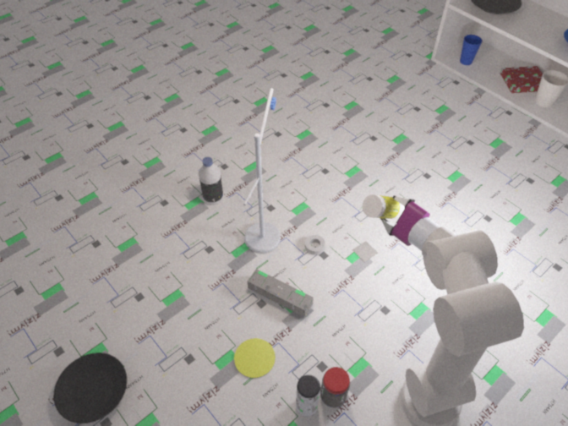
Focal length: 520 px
Question: Judge whether the coaster near (254, 357) lies more than 0.7 meters away from the camera.
Answer: Yes

Question: How far back from the lens is the box near (280, 292), in meters? Just the number.
Answer: 1.41

Question: the depth at the tile near (365, 251), in meters? Just the number.
Answer: 1.53

Question: depth of the bottle near (210, 182)
[meters] Just the number.
Answer: 1.56

